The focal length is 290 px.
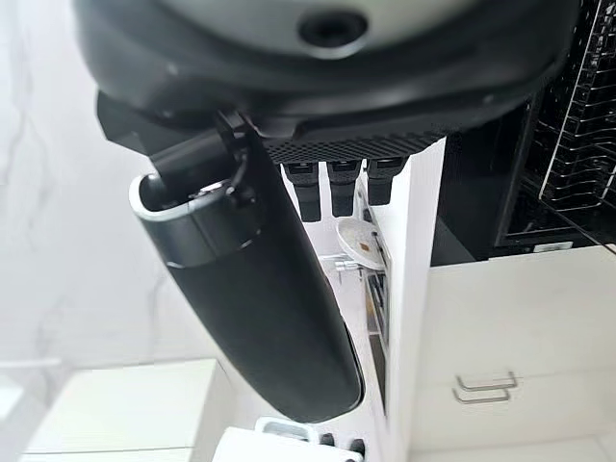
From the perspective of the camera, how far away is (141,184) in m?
0.06

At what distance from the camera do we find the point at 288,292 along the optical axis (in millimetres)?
72

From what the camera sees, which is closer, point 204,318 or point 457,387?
point 204,318

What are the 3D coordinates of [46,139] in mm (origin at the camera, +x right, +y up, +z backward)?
(-740, 286, -821)

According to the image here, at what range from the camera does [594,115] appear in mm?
388

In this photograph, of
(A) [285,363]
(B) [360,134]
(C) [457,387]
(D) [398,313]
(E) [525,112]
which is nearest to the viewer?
(B) [360,134]

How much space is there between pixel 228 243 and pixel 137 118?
29mm

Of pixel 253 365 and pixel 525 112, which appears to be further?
pixel 525 112

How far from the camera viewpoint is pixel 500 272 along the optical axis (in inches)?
19.98

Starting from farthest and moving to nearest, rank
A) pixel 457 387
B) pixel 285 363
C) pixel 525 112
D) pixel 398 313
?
pixel 457 387
pixel 398 313
pixel 525 112
pixel 285 363

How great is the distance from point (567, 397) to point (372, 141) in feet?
3.41

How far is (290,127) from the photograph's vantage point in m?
0.06

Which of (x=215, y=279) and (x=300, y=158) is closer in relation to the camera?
(x=215, y=279)

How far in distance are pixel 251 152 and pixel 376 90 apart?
0.03 m

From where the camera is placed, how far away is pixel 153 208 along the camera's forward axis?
64 mm

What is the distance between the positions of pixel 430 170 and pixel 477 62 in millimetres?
380

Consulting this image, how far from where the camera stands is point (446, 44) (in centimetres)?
4.2

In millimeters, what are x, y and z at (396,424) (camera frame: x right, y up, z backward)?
(244, -511, -803)

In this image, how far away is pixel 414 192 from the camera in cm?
40.9

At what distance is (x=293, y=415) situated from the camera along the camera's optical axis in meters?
0.10

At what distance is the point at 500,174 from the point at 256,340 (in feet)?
1.43

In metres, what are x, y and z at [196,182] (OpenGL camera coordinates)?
(-0.024, 0.012, -0.062)
